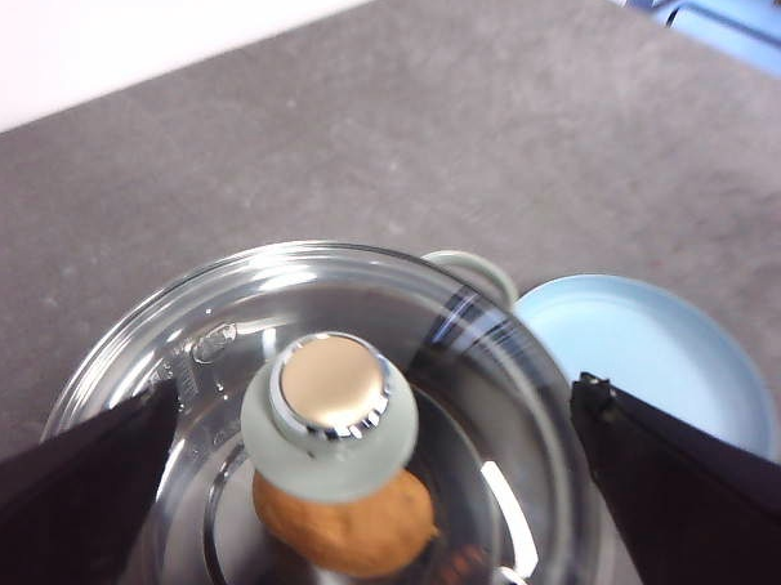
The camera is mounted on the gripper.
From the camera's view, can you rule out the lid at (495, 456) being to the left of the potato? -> yes
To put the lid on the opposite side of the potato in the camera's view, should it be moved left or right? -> left
